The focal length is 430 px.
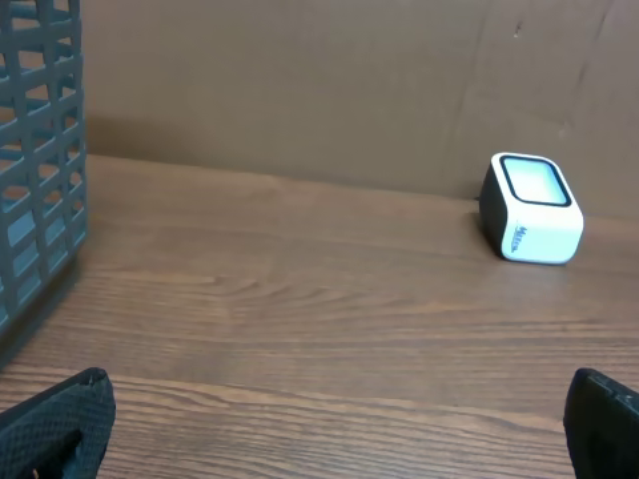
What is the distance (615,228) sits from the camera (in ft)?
1.957

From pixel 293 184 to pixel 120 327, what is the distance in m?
0.324

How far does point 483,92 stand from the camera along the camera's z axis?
55.4 centimetres

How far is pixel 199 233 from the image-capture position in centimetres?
46.5

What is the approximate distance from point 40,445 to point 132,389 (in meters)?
0.243

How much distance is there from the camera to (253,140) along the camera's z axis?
0.601 metres

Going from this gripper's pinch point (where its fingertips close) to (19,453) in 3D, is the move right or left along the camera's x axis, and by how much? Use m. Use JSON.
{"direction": "left", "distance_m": 0.047}

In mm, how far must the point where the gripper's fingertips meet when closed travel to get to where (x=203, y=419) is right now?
211

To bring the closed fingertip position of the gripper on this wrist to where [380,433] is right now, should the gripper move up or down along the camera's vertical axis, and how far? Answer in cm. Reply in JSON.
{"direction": "down", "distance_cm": 9.2}

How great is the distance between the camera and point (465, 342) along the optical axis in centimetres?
36.1

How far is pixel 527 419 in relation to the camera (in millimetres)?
300

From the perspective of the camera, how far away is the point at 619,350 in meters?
0.373

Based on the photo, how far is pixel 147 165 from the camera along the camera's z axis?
600 mm

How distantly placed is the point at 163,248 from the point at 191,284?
0.225ft

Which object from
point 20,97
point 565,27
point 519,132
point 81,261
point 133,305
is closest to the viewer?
point 20,97

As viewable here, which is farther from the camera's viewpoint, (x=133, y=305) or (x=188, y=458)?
(x=133, y=305)

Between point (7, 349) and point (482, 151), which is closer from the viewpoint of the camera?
point (7, 349)

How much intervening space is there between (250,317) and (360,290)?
0.107 meters

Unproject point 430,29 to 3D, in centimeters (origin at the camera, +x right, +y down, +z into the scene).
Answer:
(13.6, -25.6, 52.2)

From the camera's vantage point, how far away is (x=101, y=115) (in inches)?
23.33

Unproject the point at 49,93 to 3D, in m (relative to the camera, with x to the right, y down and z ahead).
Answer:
(-0.169, -0.092, 0.275)

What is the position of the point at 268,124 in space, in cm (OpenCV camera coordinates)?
(-6.9, -15.6, 58.8)

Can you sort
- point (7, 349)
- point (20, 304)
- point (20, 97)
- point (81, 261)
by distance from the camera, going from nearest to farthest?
1. point (20, 97)
2. point (20, 304)
3. point (7, 349)
4. point (81, 261)

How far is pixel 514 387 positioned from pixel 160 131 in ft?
1.734

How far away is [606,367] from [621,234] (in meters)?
0.307

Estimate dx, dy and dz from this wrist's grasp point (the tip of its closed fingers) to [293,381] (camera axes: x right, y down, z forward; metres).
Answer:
(-0.020, 0.067, 0.214)
